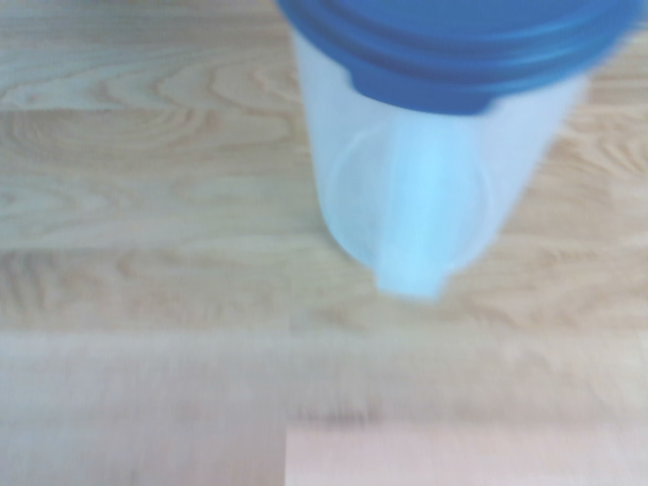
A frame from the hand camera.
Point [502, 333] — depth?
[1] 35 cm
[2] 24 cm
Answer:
[1] 35 cm
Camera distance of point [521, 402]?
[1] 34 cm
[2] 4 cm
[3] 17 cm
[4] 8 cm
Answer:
[1] 34 cm
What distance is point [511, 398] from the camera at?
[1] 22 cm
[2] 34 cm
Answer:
[2] 34 cm
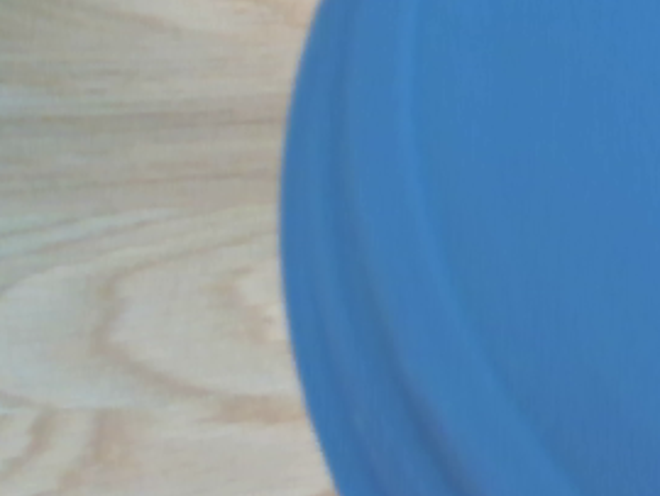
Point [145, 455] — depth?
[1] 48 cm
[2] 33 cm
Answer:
[2] 33 cm
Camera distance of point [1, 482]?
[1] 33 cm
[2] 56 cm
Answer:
[1] 33 cm
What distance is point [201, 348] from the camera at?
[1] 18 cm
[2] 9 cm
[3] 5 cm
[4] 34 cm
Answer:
[4] 34 cm
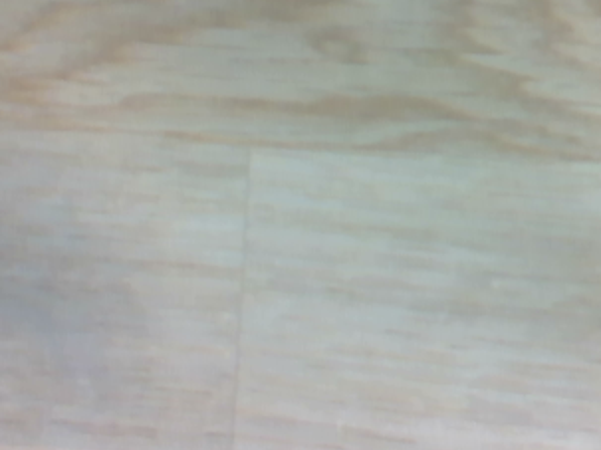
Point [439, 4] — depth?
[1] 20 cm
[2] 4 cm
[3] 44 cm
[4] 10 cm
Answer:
[1] 20 cm
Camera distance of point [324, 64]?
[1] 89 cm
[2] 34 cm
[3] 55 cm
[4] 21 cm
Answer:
[4] 21 cm
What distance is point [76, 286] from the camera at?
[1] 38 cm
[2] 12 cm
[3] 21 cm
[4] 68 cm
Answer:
[3] 21 cm
